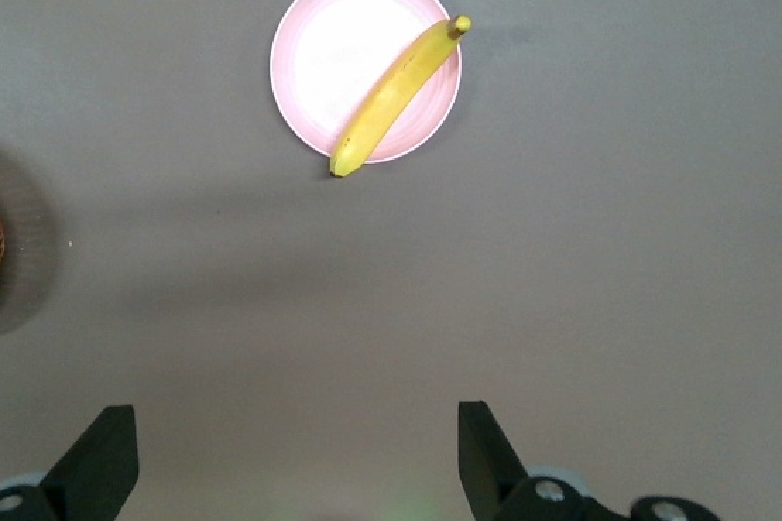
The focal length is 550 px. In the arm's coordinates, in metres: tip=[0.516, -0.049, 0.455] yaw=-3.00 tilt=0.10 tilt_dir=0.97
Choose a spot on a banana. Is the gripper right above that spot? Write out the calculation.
Banana: pixel (435, 44)
Going straight down, the gripper lands at: (347, 189)
Offset right in the picture ≈ 0.086 m
Offset up in the picture ≈ 0.147 m
Picture right, in the arm's axes = (cos(yaw), sin(yaw)) = (cos(-3.00), sin(-3.00)) = (-0.990, -0.141)
Picture up, in the arm's axes = (-sin(yaw), cos(yaw)) = (0.141, -0.990)
Move = offset right * picture right + offset up * picture up = 0.086 * (-0.990, -0.141) + 0.147 * (0.141, -0.990) = (-0.064, -0.158) m
Goal = tip + move = (0.516, -0.049) + (-0.064, -0.158) = (0.452, -0.207) m
Distance to move = sqrt((-0.064)^2 + (-0.158)^2) = 0.170 m
Lined up (within 0.02 m)? 0.170 >= 0.02, so no
